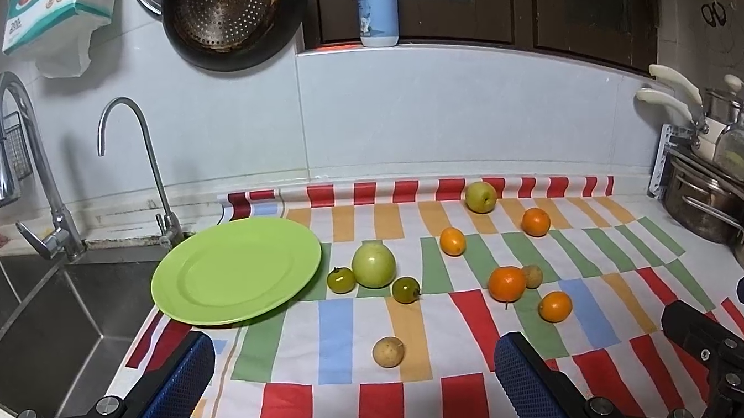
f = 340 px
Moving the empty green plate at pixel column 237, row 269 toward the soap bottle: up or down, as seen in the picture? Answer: Up
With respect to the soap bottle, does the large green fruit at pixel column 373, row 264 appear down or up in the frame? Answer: Down
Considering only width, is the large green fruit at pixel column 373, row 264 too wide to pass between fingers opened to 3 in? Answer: Nope
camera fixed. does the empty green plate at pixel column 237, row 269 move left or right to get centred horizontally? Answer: Right
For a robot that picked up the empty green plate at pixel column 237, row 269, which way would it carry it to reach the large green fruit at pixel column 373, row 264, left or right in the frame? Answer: Right
